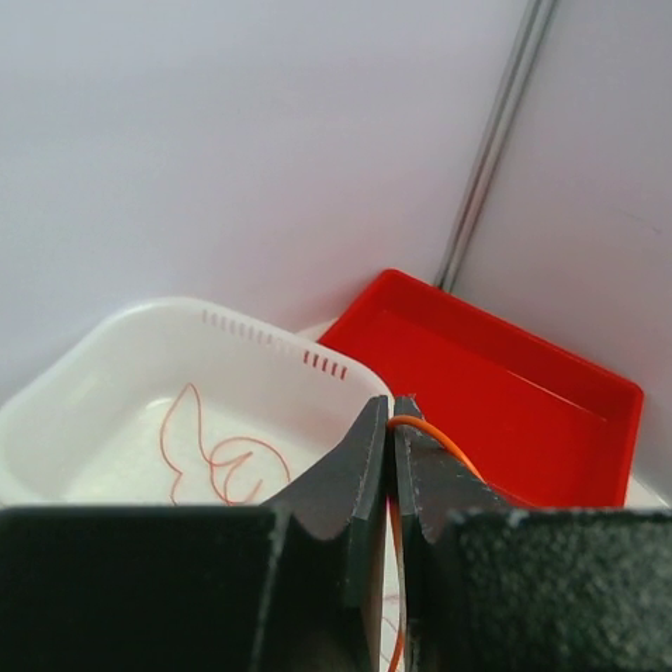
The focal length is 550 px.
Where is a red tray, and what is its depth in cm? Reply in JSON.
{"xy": [544, 421], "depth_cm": 82.9}
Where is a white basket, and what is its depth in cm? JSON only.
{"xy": [76, 436], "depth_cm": 59.0}
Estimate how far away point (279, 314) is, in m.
0.80
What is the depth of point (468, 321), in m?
0.87
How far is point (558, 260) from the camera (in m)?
0.86
